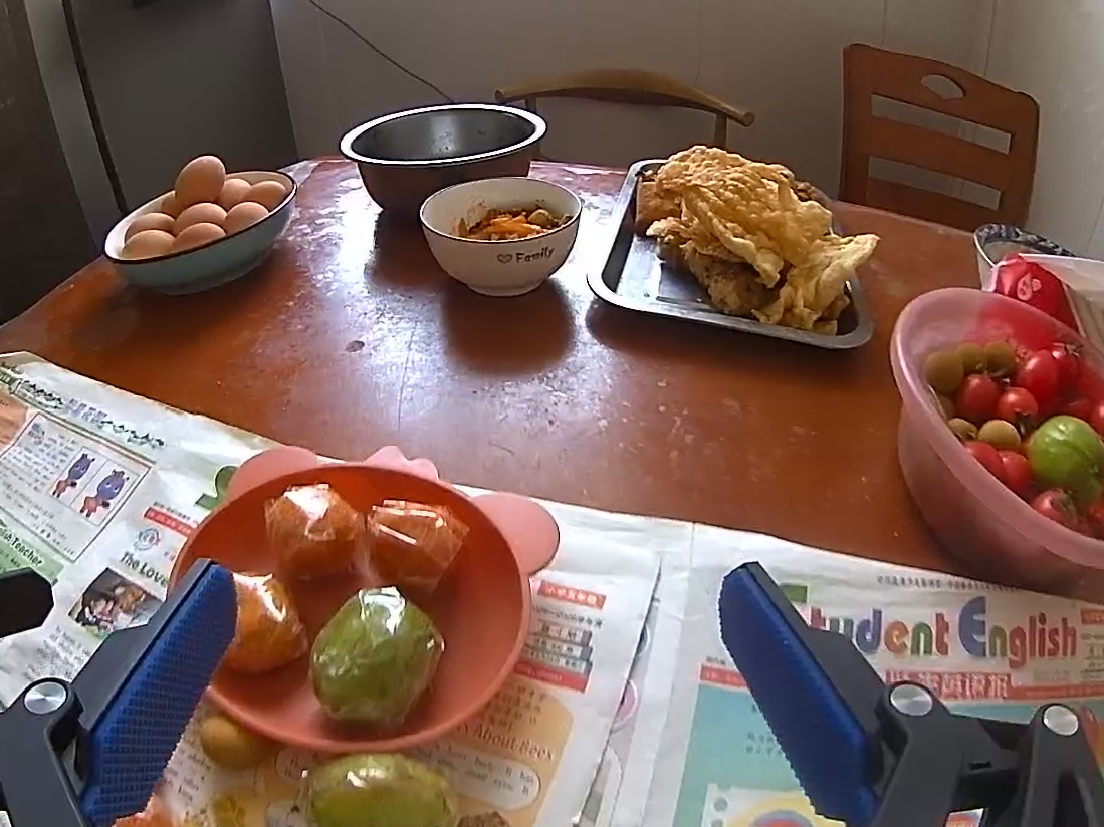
If the image's left-right axis were kept as is, which side of the green fruit located at (364,801) would the red tomato located at (977,393) be on: right or left?
(A) left (B) right
B
Copying the photo's arrangement of the red tomato located at (977,393) and the green fruit located at (364,801) onto a shelf, which side would the green fruit located at (364,801) occupy, left or right?
(A) right (B) left
B
